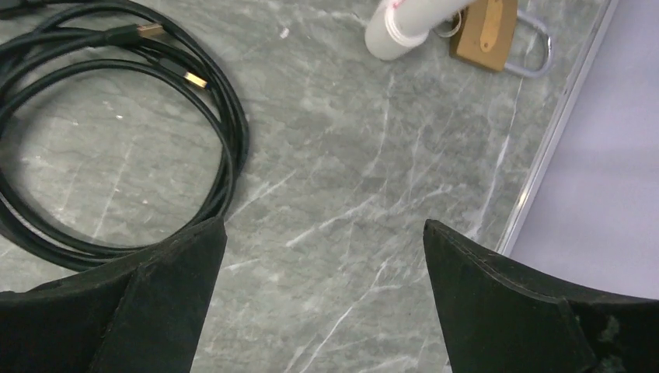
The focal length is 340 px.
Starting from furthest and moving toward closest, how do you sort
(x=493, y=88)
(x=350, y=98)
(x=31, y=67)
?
1. (x=493, y=88)
2. (x=350, y=98)
3. (x=31, y=67)

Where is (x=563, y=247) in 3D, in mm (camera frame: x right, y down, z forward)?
(223, 61, 326)

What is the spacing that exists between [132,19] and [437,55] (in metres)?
0.225

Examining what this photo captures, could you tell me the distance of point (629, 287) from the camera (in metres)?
0.269

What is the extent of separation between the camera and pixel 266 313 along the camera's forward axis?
0.849 ft

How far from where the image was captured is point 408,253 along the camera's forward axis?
0.294 m

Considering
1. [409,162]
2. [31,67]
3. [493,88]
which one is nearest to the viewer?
[31,67]

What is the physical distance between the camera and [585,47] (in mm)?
337

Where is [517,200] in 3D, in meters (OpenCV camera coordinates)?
(0.177, 0.015, 0.327)

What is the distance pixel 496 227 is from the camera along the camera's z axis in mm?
322

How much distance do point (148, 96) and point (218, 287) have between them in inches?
5.51

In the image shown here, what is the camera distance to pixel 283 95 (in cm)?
24.6

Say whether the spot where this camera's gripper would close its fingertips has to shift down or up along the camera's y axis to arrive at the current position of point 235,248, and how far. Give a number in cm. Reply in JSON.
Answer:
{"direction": "down", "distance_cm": 2.8}

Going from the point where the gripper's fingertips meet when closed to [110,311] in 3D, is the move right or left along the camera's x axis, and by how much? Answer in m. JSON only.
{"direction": "left", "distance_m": 0.045}

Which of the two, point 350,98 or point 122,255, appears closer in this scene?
point 122,255

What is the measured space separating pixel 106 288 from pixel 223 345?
0.667 feet

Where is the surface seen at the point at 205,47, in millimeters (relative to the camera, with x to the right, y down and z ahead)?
(-87, -93, 225)

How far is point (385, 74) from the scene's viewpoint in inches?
10.61

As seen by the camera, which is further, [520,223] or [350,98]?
[520,223]

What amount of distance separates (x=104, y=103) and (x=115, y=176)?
0.152 feet

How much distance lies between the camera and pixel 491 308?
84mm

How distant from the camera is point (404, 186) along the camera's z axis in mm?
285

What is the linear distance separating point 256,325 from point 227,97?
0.557 feet

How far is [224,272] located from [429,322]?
0.189 meters

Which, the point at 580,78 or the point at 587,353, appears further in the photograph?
the point at 580,78

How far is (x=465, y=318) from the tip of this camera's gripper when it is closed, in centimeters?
6.9

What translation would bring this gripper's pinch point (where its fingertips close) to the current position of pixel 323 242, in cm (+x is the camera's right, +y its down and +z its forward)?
(-0.4, 2.7, 11.8)
